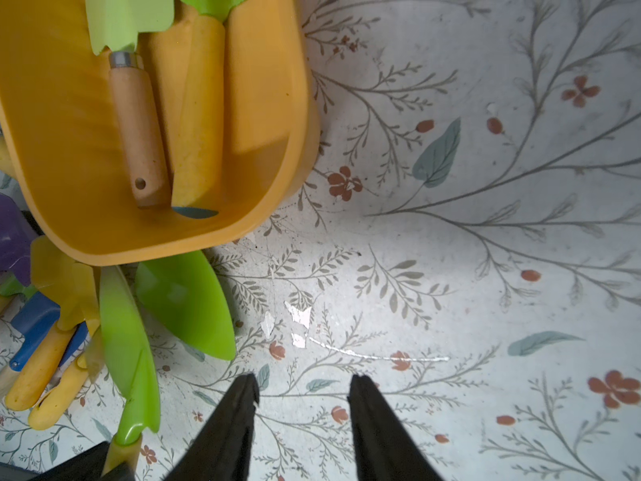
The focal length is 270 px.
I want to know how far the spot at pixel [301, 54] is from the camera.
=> Roughly 0.088 meters.
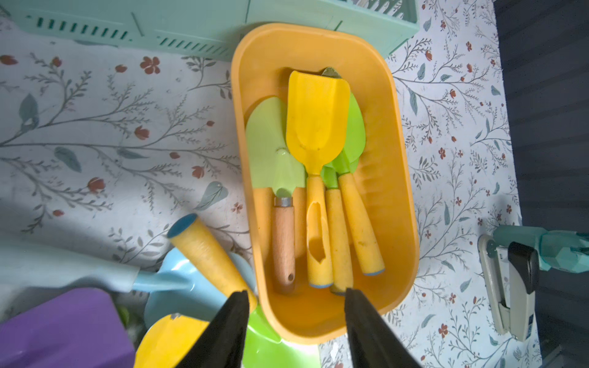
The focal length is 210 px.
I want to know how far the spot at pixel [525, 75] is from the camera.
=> Roughly 0.430 meters.
